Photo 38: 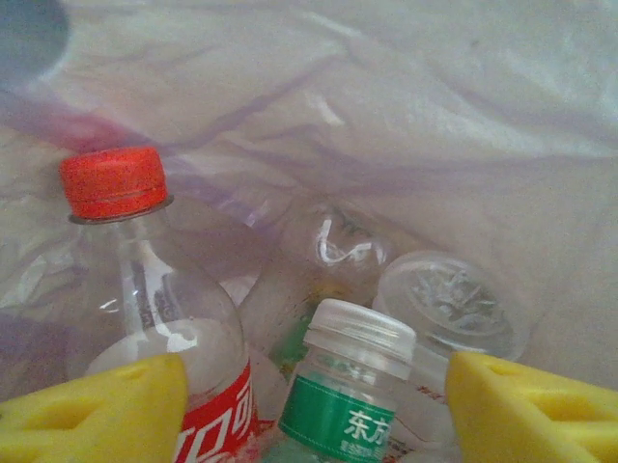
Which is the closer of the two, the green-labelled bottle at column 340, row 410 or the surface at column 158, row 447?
the surface at column 158, row 447
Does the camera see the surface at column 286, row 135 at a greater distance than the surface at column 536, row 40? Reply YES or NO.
YES
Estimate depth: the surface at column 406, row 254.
approximately 19.1cm
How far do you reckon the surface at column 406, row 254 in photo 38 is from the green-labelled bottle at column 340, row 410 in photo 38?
approximately 9.1cm
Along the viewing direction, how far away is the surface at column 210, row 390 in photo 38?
approximately 12.8cm
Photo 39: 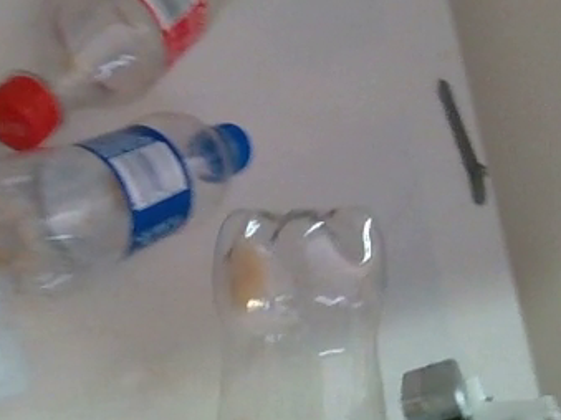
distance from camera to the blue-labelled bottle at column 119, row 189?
approximately 26.6cm
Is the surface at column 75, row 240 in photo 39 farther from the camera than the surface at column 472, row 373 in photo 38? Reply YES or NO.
YES
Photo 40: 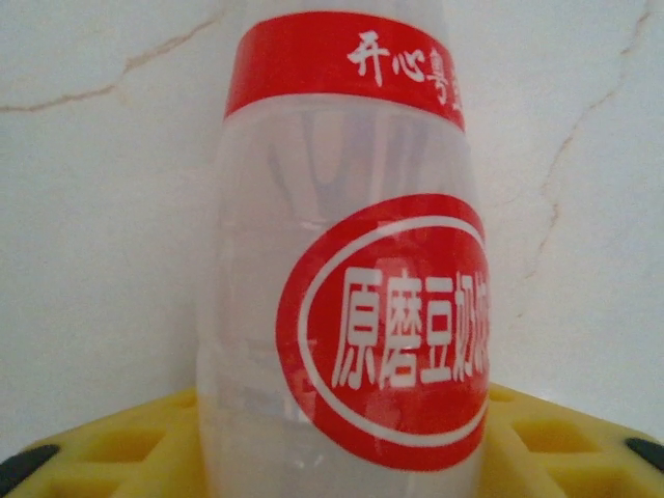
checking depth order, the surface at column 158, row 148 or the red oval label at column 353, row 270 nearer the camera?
the red oval label at column 353, row 270
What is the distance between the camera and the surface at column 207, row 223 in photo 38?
approximately 18.0cm
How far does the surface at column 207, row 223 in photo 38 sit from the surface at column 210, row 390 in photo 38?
approximately 7.9cm
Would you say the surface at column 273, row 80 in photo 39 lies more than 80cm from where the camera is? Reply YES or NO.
NO
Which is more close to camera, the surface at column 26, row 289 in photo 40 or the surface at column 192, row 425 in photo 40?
the surface at column 192, row 425 in photo 40
